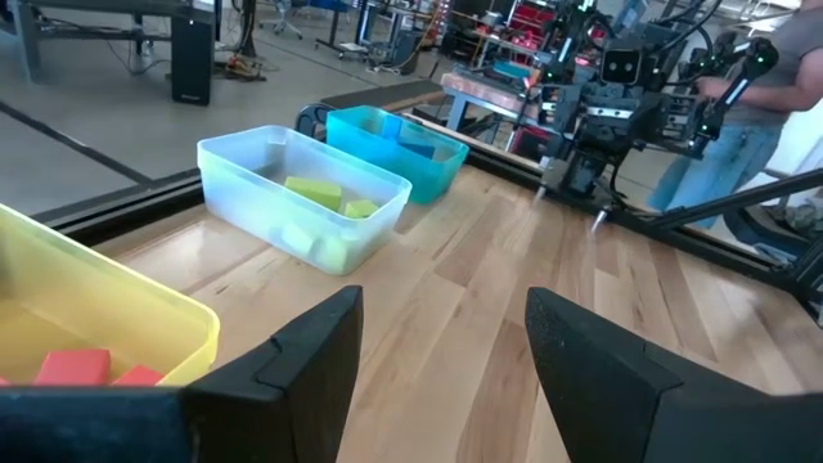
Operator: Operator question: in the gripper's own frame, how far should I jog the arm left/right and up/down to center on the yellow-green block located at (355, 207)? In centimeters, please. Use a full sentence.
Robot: Aligning the claw with the yellow-green block located at (355, 207) in gripper coordinates takes 7 cm left and 7 cm down.
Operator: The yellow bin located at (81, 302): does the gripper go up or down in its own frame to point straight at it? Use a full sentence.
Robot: In the tool frame, pointing straight at the yellow bin located at (81, 302) requires the gripper to move down.
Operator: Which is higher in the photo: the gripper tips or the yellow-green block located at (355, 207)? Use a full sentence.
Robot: The yellow-green block located at (355, 207) is higher in the photo.
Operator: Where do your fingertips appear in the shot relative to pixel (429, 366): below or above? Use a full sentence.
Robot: In the shot, the fingertips are above pixel (429, 366).
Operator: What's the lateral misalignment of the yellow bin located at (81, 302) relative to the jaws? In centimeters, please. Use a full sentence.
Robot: The off-center distance of the yellow bin located at (81, 302) from the gripper centerline is 21 cm left.
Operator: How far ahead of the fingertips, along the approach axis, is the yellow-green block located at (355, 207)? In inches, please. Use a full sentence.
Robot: Only counting the approach direction, the yellow-green block located at (355, 207) is forward of the fingertip plane by 13 in.
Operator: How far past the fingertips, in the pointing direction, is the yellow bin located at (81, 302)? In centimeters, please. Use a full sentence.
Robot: The fingertips would draw even with the yellow bin located at (81, 302) after a forward move of 13 cm.
